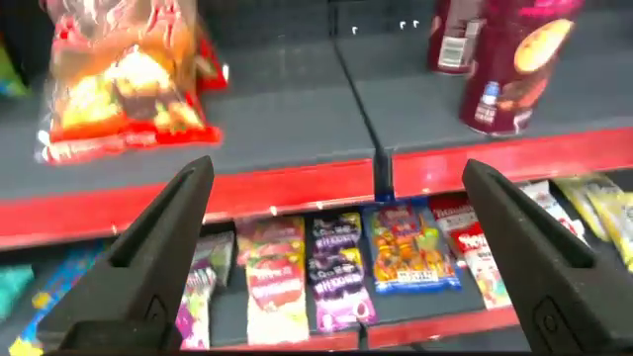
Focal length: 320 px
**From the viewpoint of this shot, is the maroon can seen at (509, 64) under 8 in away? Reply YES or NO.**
NO

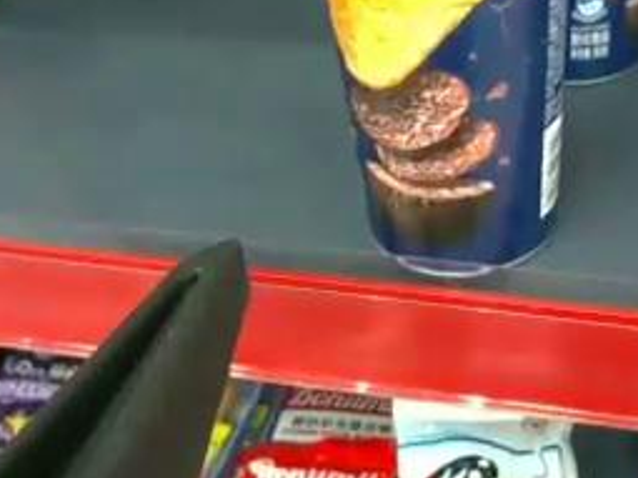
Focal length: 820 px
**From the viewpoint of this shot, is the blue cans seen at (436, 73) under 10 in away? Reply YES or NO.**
YES

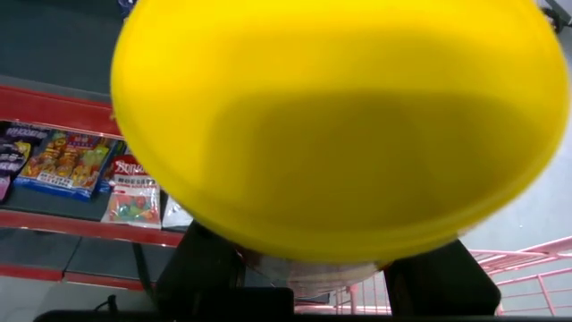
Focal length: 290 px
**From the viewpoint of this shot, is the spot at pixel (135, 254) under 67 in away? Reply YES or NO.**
YES

